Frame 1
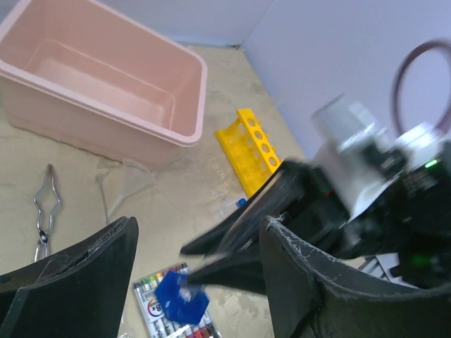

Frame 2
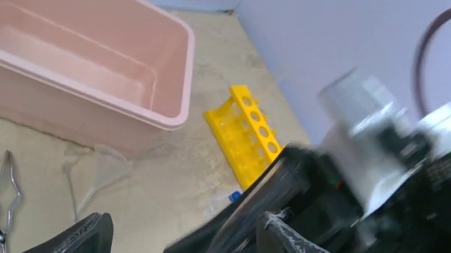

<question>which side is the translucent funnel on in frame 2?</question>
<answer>Left</answer>
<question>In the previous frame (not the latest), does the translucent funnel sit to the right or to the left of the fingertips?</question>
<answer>Left</answer>
